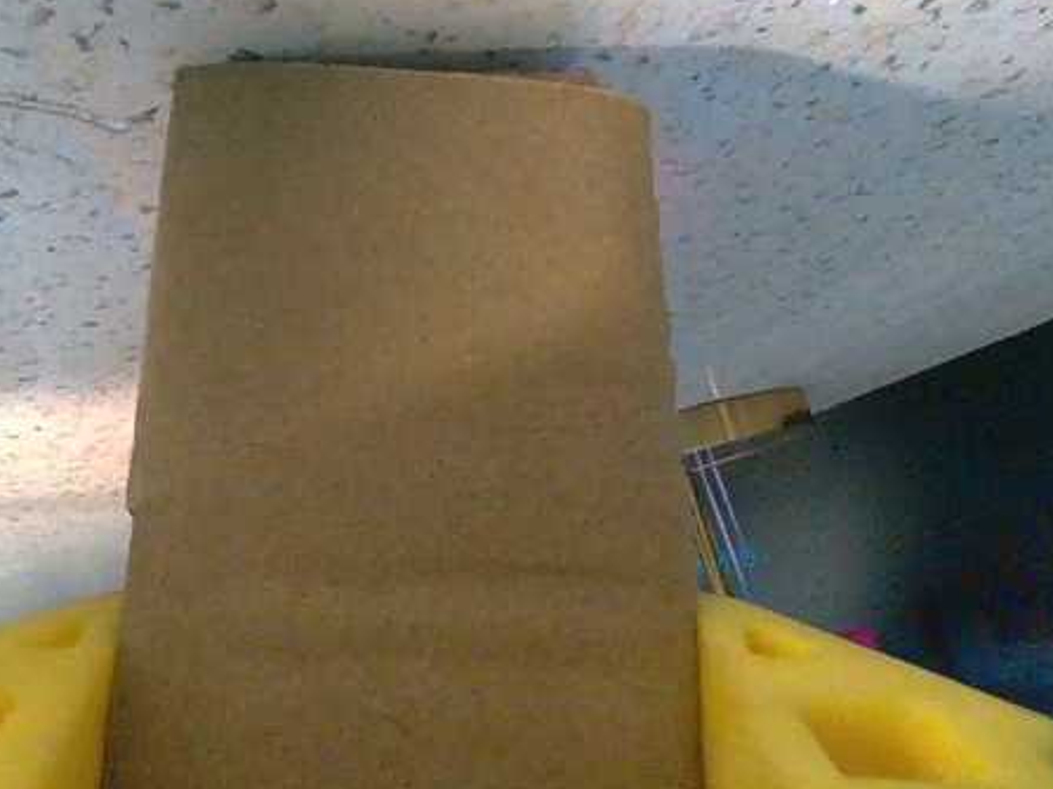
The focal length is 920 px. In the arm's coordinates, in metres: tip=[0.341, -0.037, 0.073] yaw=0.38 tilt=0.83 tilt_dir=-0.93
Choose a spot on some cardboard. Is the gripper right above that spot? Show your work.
Cardboard: at (408, 632)
Going straight down, the gripper lands at: (264, 99)
Error right in the image ≈ 0.001 m
Error up in the image ≈ 0.016 m, ignoring height (the point only appears below the landing spot because of the viewpoint)
Image right, in the arm's axes = (cos(yaw), sin(yaw)) = (cos(0.38), sin(0.38)) = (0.929, 0.371)
Image up, in the arm's axes = (-sin(yaw), cos(yaw)) = (-0.371, 0.929)
Move = error right × image right + error up × image up = 0.001 × (0.929, 0.371) + 0.016 × (-0.371, 0.929) = (-0.005, 0.015) m
Goal = tip + move = (0.341, -0.037) + (-0.005, 0.015) = (0.336, -0.022) m
Distance to move = √((-0.005)² + 0.015²) = 0.016 m
Lined up (within 0.02 m)? 0.016 < 0.02, so yes
